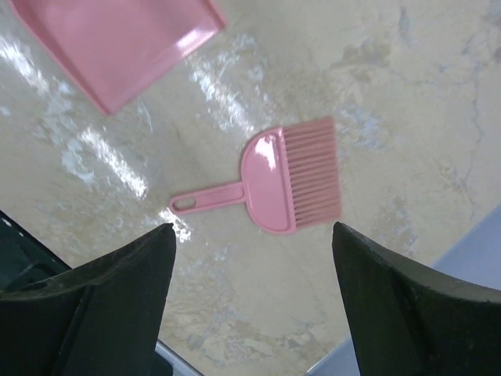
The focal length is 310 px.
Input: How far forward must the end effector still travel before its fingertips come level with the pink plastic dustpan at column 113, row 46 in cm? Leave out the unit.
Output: 19.9
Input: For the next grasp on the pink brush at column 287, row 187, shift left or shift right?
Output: right
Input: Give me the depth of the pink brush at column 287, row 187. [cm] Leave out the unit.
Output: 35.1
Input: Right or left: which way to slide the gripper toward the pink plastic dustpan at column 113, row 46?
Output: left
